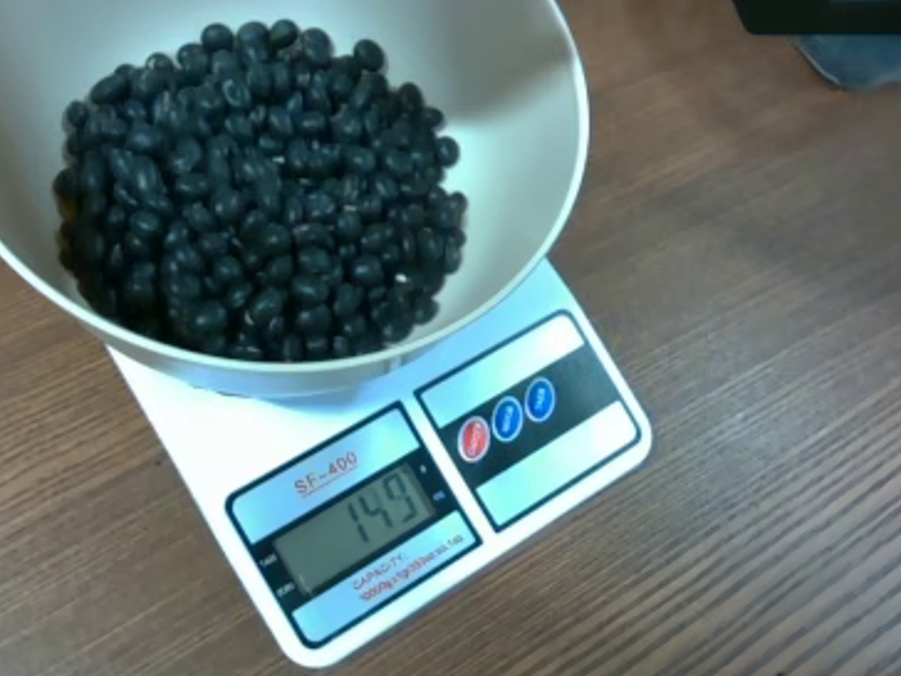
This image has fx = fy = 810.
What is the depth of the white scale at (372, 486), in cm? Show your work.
Actual span ≈ 15.0 cm
Edge pixels: (207, 519), (572, 300)
Span in the image = √((572 − 207)² + (519 − 300)²) = 426 px
Depth = focal length × actual span / span in the image = 810 × 15.0 / 426 = 28.5 cm
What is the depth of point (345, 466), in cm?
26.4
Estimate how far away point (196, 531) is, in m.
0.271
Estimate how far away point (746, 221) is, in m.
0.345
